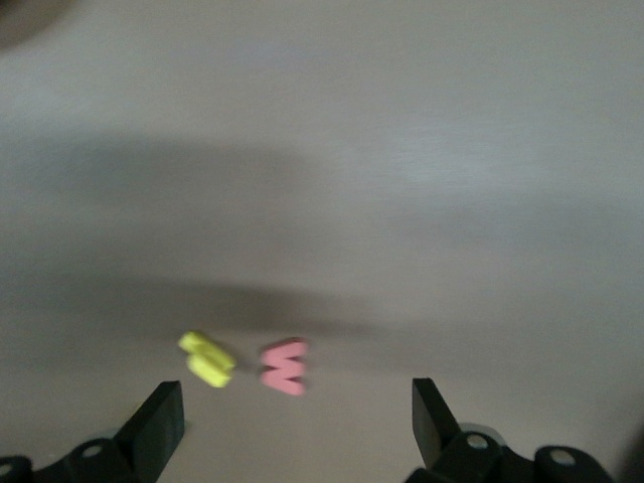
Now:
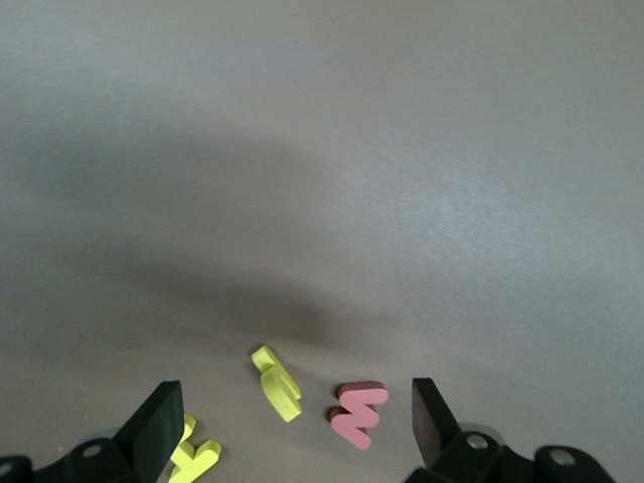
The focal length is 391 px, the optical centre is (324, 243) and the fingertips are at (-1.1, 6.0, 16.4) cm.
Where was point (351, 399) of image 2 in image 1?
[274, 357]
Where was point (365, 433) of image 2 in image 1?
[295, 381]
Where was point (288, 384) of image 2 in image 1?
[218, 357]
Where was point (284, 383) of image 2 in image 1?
[213, 357]
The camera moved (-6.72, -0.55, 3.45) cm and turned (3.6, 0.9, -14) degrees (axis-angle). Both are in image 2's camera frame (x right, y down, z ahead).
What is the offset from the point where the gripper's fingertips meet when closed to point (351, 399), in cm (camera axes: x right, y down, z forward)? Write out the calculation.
In image 1: (274, 357)
Lens distortion: small
Without the rotation = (274, 357) rotated by (-3.6, -0.9, 14) degrees = (237, 368)
Parallax in x = 237 - 351 = -114 px
Pixels from centre = 237 - 324 = -87 px
Depth = (focal length * move right - pixels from centre * move ahead) / parallax = (391 * (-6.72) - (-87) * 3.45) / (-114) = (-2627.52 - (-300.15)) / (-114) = -2327.37 / (-114) = 20.4 cm
Right of the camera = (x - centre x) * depth / focal length = (351 - 324) * 20.4 / 391 = 1.4 cm
Down from the camera = (y - centre y) * depth / focal length = (399 - 243) * 20.4 / 391 = 8.1 cm
Offset = (right, down, depth) - fingertips = (1.4, 8.1, 20.4) - (-1.1, 6.0, 16.4) = (2.5, 2.1, 4.0) cm
Would closing now pinch that exact spot? no
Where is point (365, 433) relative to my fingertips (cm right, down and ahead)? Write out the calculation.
In image 1: (295, 381)
Lens distortion: small
Without the rotation = (295, 381) rotated by (-3.6, -0.9, 14) degrees = (252, 397)
Parallax in x = 252 - 365 = -113 px
Pixels from centre = 252 - 324 = -72 px
Depth = (focal length * move right - pixels from centre * move ahead) / parallax = (391 * (-6.72) - (-72) * 3.45) / (-113) = (-2627.52 - (-248.4)) / (-113) = -2379.12 / (-113) = 21.1 cm
Right of the camera: about 2.3 cm
Down from the camera: about 10.4 cm
Offset = (right, down, depth) - fingertips = (2.3, 10.4, 21.1) - (-1.1, 6.0, 16.4) = (3.4, 4.4, 4.7) cm
Would closing now pinch that exact spot? no
